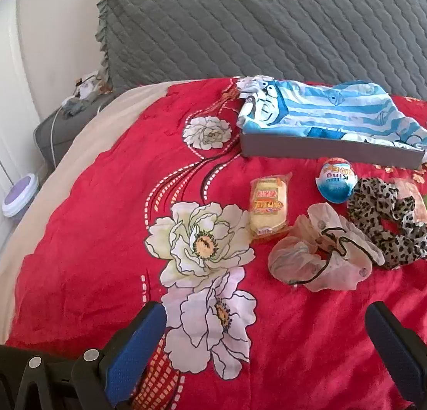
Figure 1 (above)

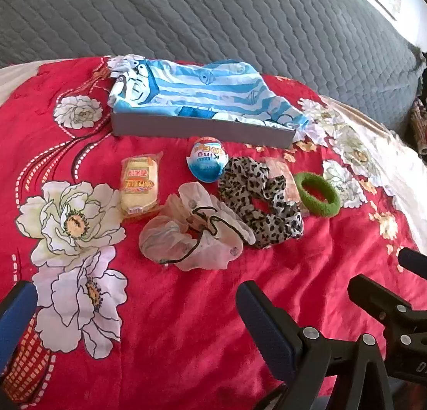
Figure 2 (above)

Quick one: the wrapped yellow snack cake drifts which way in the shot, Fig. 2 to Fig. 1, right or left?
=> Right
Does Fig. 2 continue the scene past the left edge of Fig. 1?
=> No
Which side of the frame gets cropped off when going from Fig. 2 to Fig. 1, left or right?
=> Right
